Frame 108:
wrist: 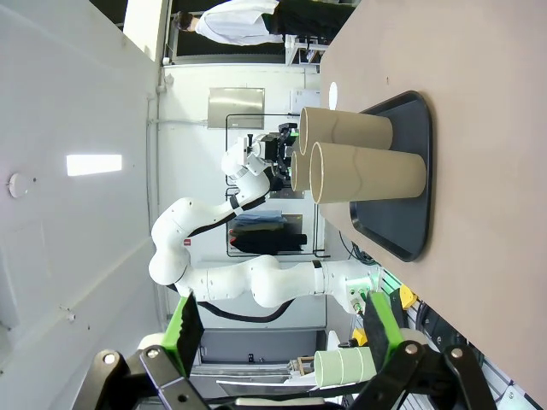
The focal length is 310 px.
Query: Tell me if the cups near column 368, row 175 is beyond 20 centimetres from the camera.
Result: Yep
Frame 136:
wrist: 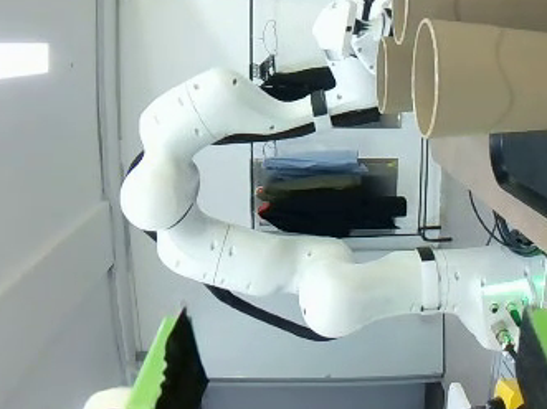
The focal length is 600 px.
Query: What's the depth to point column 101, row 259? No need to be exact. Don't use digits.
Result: Four hundred three centimetres
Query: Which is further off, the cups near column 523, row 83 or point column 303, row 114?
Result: Point column 303, row 114
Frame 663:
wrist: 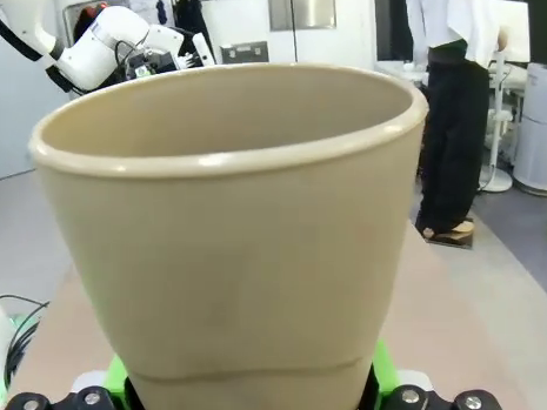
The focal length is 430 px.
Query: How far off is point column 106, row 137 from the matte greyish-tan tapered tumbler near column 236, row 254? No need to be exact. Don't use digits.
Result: Six centimetres
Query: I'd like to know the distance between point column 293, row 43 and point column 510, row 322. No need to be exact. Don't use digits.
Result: Two hundred ninety-seven centimetres
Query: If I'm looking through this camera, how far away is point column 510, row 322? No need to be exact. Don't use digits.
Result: One hundred fifty-five centimetres
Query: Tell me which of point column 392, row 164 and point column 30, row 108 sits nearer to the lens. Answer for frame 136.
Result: Point column 30, row 108
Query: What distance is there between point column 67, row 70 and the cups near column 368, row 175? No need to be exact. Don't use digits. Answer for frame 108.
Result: Two hundred sixty centimetres
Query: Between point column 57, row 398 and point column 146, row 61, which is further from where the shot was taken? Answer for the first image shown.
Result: Point column 146, row 61
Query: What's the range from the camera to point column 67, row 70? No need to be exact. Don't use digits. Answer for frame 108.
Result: One hundred eighty-nine centimetres
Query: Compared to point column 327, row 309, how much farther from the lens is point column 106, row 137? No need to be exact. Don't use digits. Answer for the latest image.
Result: Three centimetres
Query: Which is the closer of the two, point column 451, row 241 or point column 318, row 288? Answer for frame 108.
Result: Point column 451, row 241
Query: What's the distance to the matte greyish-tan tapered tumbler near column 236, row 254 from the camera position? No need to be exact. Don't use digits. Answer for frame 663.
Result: Six centimetres
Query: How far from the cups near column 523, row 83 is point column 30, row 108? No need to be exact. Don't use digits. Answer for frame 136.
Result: Three hundred ten centimetres
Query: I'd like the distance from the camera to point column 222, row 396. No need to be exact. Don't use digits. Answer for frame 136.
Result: Four hundred eighty-eight centimetres
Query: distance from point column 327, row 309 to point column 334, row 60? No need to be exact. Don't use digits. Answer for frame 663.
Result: Three hundred ninety-eight centimetres
